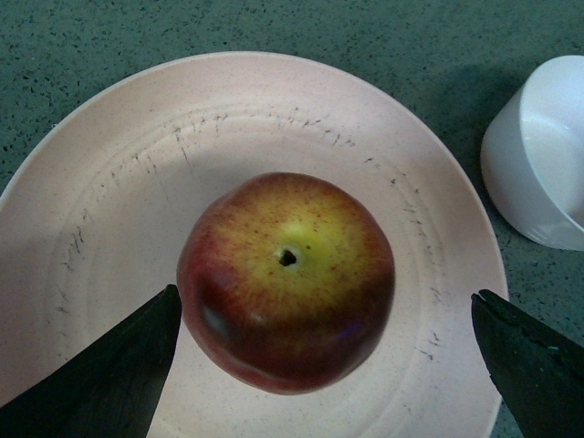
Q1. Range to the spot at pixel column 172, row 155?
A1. Approximately 18.0 cm.

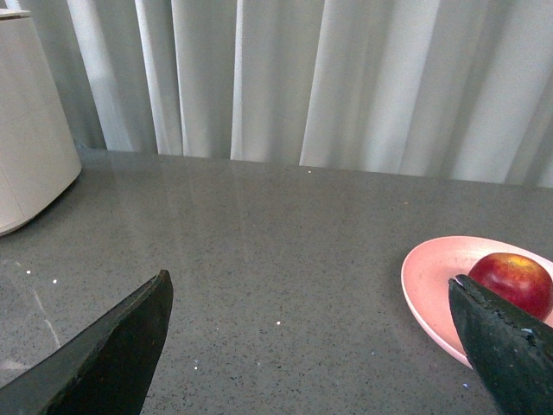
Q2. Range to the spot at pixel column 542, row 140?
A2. Approximately 63.8 cm.

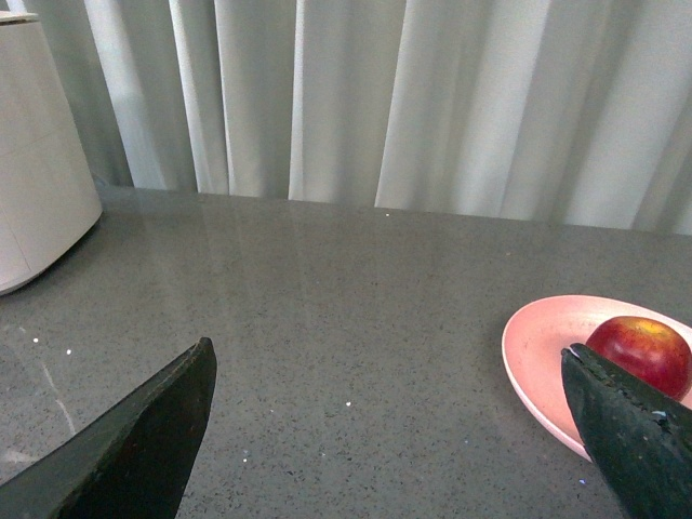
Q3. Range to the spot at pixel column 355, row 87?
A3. Approximately 65.1 cm.

